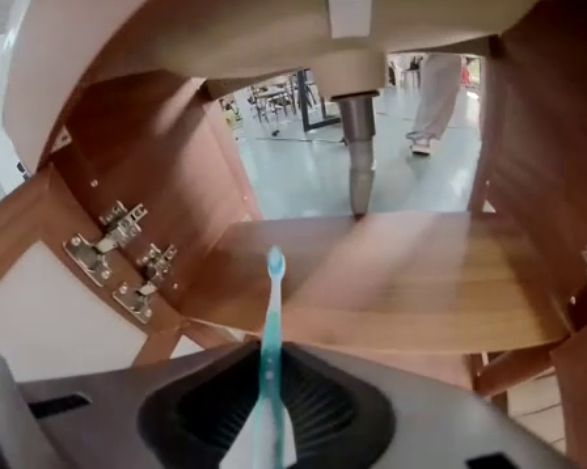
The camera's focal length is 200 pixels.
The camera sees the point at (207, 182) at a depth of 35 centimetres.
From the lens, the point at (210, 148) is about 36 centimetres away.
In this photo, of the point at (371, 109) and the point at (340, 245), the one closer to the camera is the point at (371, 109).
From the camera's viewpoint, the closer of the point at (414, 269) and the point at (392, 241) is the point at (414, 269).
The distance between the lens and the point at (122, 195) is 19 centimetres.
